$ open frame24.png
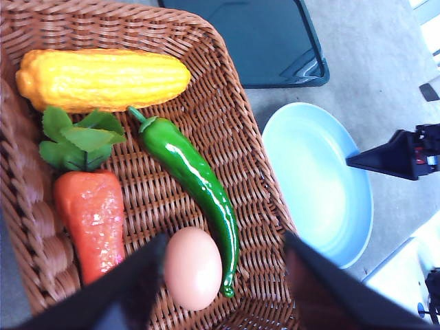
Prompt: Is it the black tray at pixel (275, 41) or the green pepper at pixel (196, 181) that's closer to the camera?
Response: The green pepper

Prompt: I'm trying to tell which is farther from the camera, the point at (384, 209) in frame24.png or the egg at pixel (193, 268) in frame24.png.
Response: The point at (384, 209) in frame24.png

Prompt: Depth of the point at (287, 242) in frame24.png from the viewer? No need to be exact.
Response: Roughly 12 centimeters

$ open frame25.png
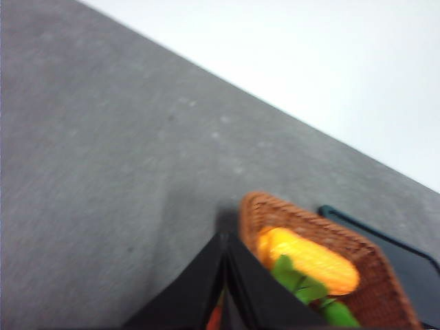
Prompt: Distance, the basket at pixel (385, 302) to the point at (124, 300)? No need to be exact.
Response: Roughly 26 centimeters

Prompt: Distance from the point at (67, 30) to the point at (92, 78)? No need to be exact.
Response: Roughly 14 centimeters

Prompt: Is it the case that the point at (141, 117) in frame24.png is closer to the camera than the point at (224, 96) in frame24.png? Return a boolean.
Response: True

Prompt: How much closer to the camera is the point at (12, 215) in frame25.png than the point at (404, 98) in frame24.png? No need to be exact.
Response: 41 centimeters

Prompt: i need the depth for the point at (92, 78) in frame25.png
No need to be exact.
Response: Roughly 46 centimeters

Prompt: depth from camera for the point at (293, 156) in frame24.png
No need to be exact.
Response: Roughly 40 centimeters

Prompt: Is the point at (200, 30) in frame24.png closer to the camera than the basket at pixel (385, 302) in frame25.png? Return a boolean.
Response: True

